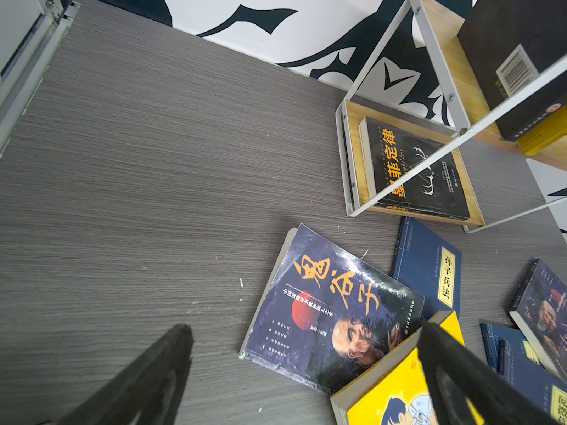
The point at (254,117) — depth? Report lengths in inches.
Approx. 15.4 inches
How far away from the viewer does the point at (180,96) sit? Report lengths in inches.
Approx. 14.2 inches
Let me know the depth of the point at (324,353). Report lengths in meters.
Approx. 0.278 meters
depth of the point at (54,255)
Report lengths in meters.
Approx. 0.247 meters
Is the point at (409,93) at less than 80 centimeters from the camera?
Yes
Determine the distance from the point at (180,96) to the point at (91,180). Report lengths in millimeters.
Approx. 163 millimeters
